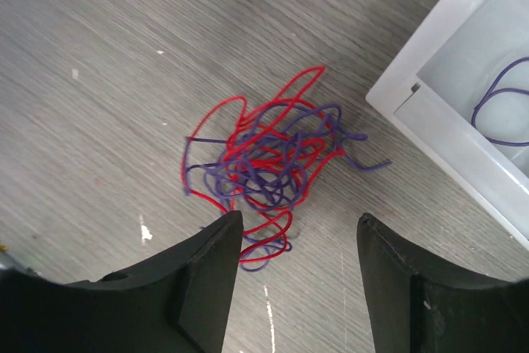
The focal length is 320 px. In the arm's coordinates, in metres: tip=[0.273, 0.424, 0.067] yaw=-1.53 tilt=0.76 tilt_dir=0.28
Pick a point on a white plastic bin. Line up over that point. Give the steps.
White plastic bin: at (524, 198)
Where the gripper would land: (317, 197)
Offset right in the image ≈ 0.099 m
Offset up in the image ≈ 0.012 m
Image right, in the arm's axes = (cos(yaw), sin(yaw)) = (cos(-1.53), sin(-1.53)) = (0.041, -0.999)
Image up, in the arm's axes = (-sin(yaw), cos(yaw)) = (0.999, 0.041)
Move = offset right × image right + offset up × image up = 0.099 × (0.041, -0.999) + 0.012 × (0.999, 0.041) = (0.016, -0.098) m
Goal = tip + move = (0.273, 0.424) + (0.016, -0.098) = (0.289, 0.326) m
Distance to move = √(0.016² + (-0.098)²) = 0.099 m
Lined up before moving (within 0.02 m)? 0.099 ≥ 0.02, so no
